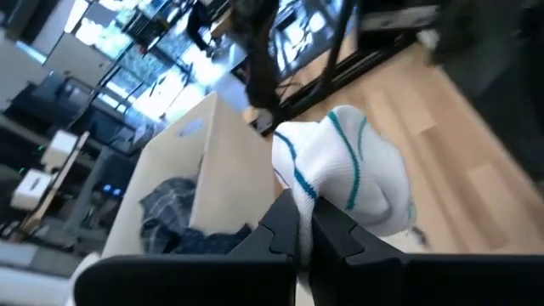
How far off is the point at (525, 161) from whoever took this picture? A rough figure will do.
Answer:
1 ft
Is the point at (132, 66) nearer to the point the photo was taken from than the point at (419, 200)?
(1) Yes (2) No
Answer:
(2) No
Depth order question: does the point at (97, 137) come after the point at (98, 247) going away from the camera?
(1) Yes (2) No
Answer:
(1) Yes
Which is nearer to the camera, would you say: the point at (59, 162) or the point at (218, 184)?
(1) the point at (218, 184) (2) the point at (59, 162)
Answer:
(1) the point at (218, 184)
